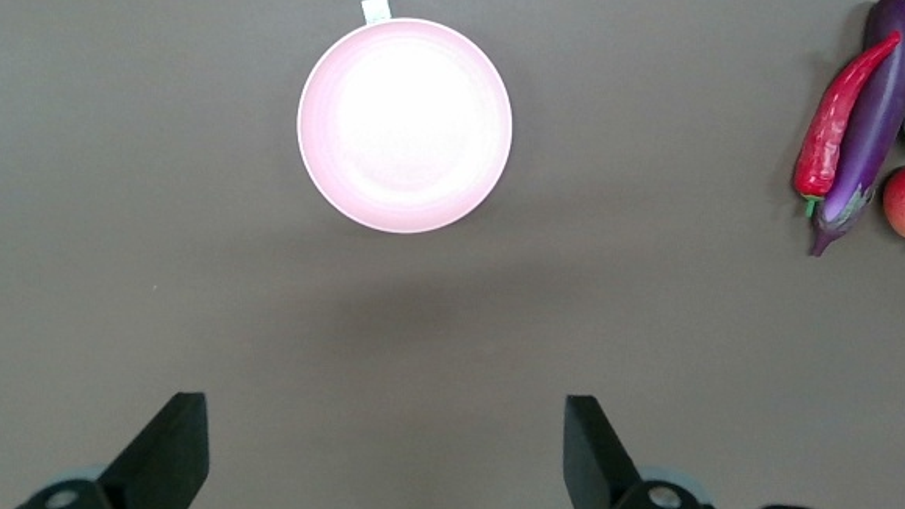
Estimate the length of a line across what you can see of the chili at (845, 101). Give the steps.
Real span: about 14.1 cm
Opposite edges: (801, 195), (869, 51)
Apparent span = sqrt((869 - 801)^2 + (195 - 51)^2) = 159 px
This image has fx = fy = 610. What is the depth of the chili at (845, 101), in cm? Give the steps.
Depth = focal length * real span / apparent span = 610 * 14.1 / 159 = 54.1 cm
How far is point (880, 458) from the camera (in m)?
0.634
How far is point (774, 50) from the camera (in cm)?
57.3
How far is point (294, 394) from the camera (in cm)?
62.2
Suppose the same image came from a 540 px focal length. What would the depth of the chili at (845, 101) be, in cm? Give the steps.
Depth = focal length * real span / apparent span = 540 * 14.1 / 159 = 47.9 cm
